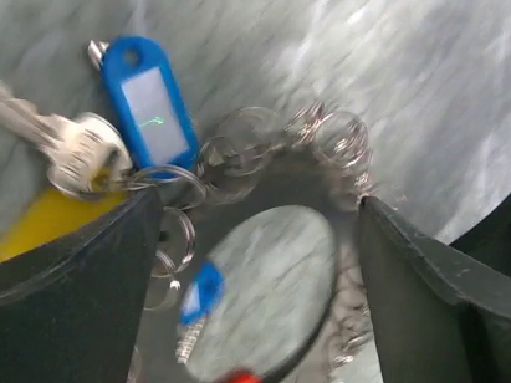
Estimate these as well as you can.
Keeping the gripper fixed, does the bare silver key located at (86, 144) need to slide rightward to come in line with it? (yes/no)

Yes

With the gripper camera fixed, should the blue key located at (156, 123) be shifted right or left to centre it horizontally?

Right

Would the fingertips stop short of being level with the blue key located at (156, 123) if the gripper moved 0.3 inches the way it points? (yes/no)

Yes

